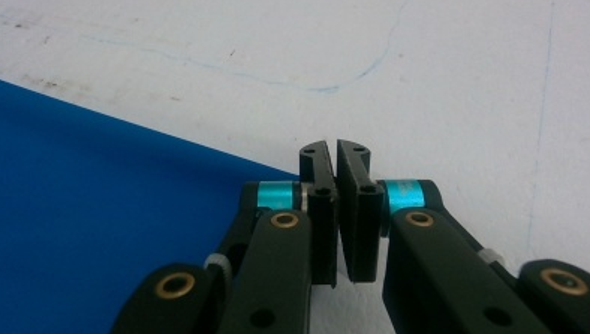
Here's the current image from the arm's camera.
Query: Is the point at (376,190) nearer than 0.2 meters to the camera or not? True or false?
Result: True.
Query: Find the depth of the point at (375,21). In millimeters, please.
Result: 176 millimeters, roughly.
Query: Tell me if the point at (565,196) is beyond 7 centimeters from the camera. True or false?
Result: True.
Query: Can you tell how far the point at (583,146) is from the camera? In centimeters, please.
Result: 12.4 centimeters or so.
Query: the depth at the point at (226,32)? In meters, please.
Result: 0.185 meters or so.
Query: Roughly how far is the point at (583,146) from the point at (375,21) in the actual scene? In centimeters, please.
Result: Straight line: 11.1 centimeters.
